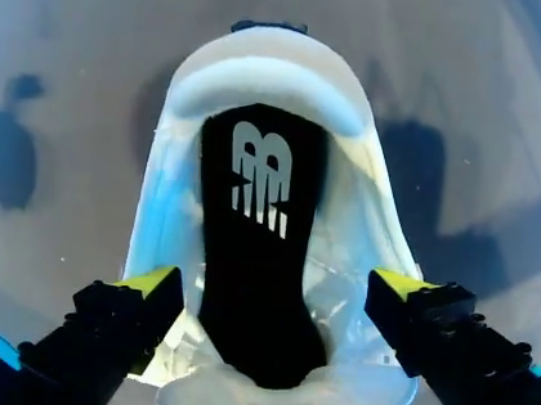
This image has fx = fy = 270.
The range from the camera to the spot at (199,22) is 0.148 metres.
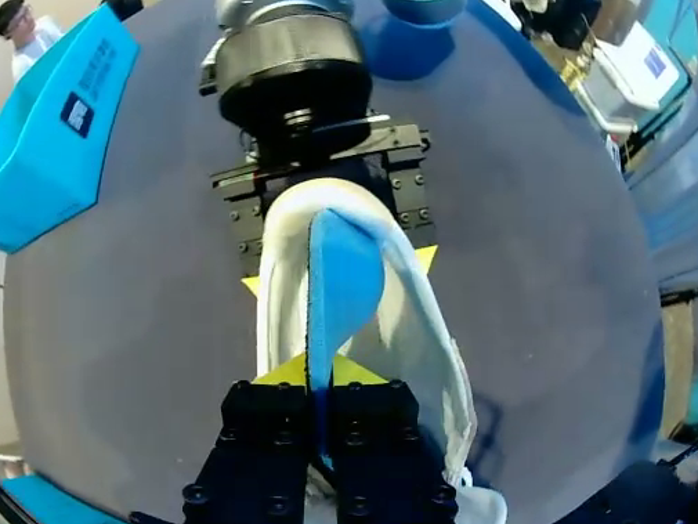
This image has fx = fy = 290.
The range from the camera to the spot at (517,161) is 0.241 metres.
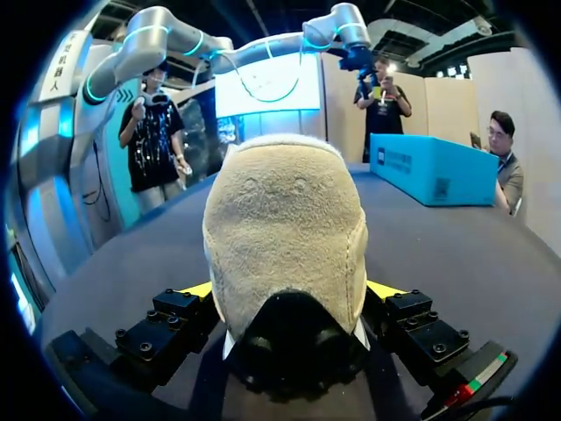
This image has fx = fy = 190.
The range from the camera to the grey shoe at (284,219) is 0.054 metres.
